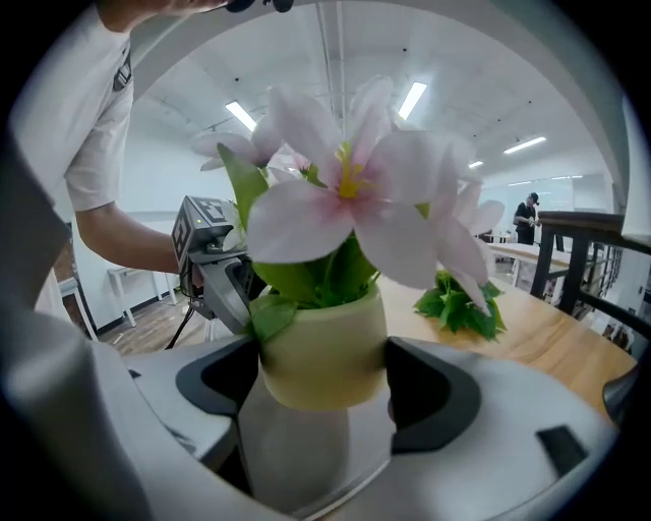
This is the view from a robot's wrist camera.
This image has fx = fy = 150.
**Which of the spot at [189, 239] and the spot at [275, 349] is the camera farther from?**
The spot at [189, 239]

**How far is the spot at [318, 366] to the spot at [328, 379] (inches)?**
Approx. 0.4 inches

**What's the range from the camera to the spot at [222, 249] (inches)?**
Approx. 6.4 inches

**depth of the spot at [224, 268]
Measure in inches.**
Approx. 5.8 inches

